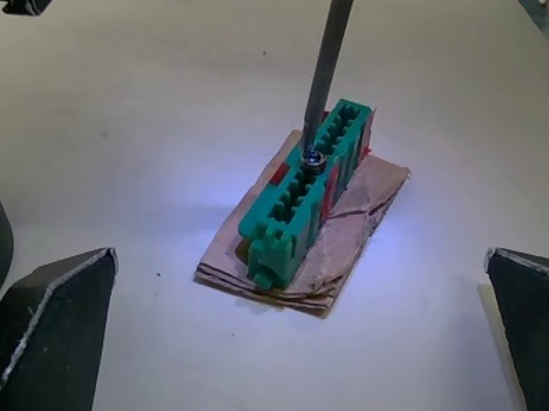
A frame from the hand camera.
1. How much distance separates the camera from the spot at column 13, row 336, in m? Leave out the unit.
0.062
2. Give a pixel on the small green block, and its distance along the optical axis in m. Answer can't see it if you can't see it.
column 305, row 191, 0.107 metres
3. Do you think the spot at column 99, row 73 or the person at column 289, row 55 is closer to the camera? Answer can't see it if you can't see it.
can't see it
